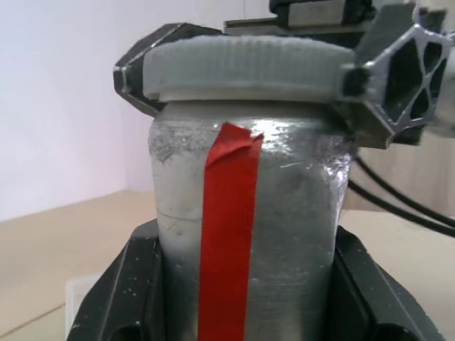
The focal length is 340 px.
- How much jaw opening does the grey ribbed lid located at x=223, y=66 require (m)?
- 0.010m
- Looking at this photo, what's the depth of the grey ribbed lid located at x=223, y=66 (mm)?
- 58mm
